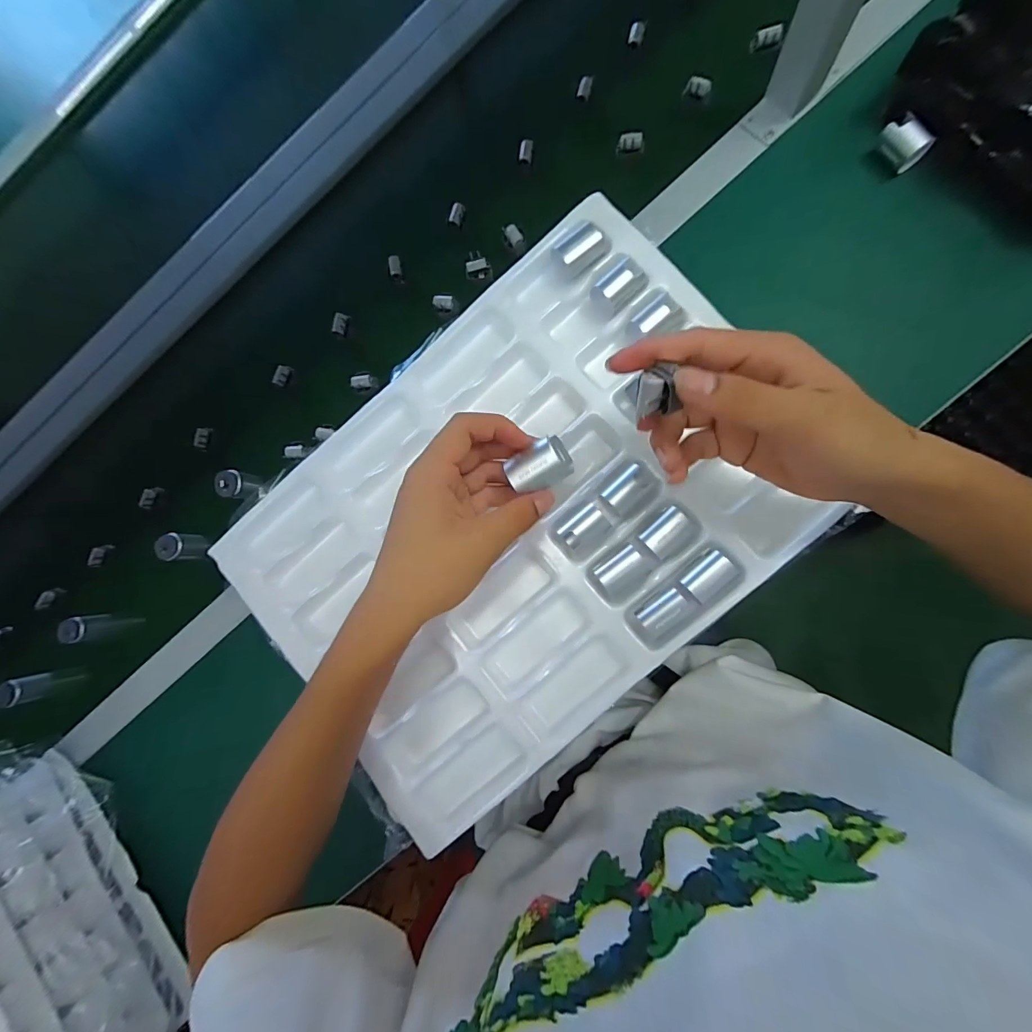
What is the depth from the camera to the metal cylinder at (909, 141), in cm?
40.7
